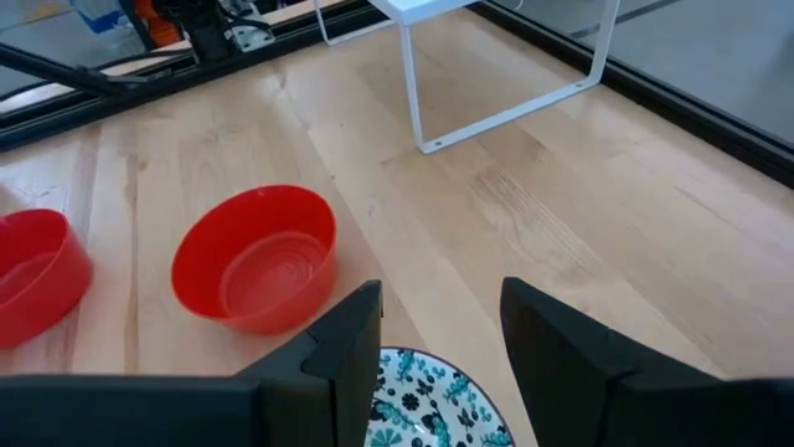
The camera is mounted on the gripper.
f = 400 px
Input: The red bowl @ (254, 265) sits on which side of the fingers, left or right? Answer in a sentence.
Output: Compared with the jaws, the red bowl @ (254, 265) is off to the left.
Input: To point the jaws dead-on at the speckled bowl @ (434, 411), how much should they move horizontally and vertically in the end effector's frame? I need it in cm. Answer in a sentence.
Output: The alignment correction needed for the speckled bowl @ (434, 411) in the gripper frame is 0.8 cm right and 10.5 cm down.
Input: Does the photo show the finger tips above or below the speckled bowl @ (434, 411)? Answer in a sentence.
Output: The finger tips appear above the speckled bowl @ (434, 411) in the photo.
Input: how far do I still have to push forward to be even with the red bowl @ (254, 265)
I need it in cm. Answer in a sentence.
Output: Looking down the gripper's axis, the fingertips are behind the red bowl @ (254, 265) by 19.6 cm.
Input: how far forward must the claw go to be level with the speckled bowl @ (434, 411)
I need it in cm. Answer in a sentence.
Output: The forward offset of the speckled bowl @ (434, 411) from the gripper's fingertips along the gripper's pointing direction is 6.3 cm.
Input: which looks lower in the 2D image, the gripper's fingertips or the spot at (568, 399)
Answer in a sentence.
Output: The spot at (568, 399) is lower in the 2D image.
